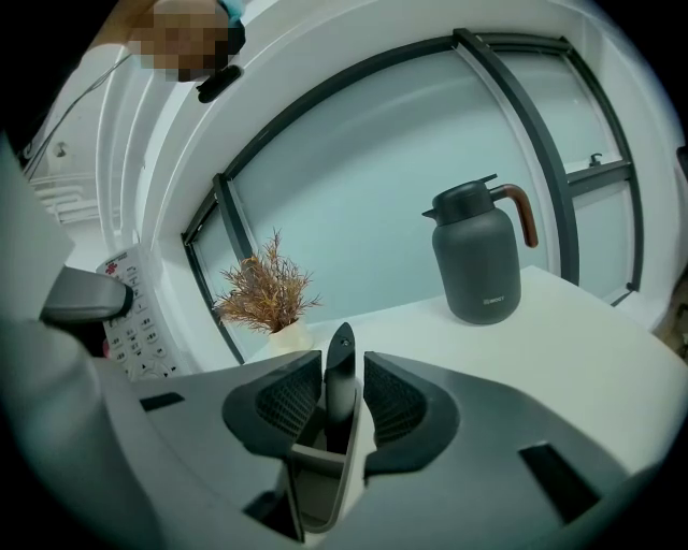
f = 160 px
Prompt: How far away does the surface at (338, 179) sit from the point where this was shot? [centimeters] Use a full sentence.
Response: From the viewpoint of this photo, the surface at (338, 179) is 70.6 cm away.

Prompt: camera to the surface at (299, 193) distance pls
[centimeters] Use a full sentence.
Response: In this image, the depth of the surface at (299, 193) is roughly 79.5 cm.

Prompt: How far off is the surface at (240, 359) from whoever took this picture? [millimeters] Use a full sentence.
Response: The distance between the lens and the surface at (240, 359) is 1466 mm.

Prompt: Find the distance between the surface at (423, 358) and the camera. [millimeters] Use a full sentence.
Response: In this image, the depth of the surface at (423, 358) is roughly 214 mm.

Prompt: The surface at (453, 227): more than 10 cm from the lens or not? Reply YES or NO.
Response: YES

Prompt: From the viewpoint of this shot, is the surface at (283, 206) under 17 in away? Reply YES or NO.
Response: NO

